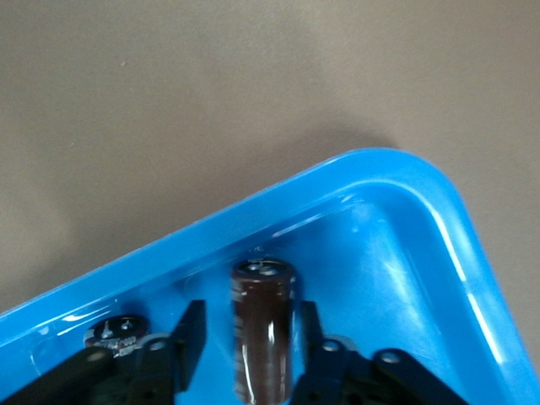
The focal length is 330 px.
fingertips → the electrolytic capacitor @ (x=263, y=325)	0.04 metres
